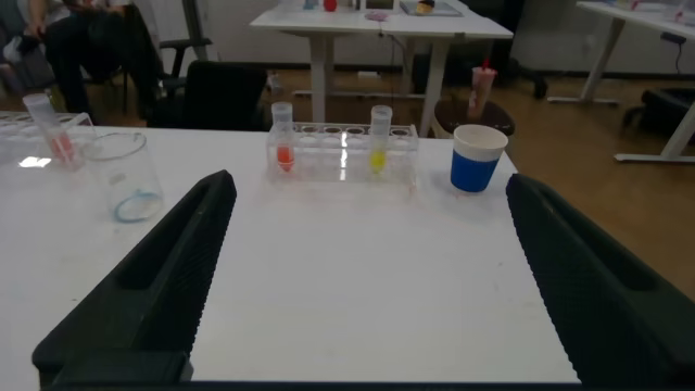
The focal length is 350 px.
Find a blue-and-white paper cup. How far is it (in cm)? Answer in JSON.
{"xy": [481, 141], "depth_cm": 51.8}
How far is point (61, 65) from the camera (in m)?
2.026
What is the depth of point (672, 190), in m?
1.840
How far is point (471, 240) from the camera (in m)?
0.478
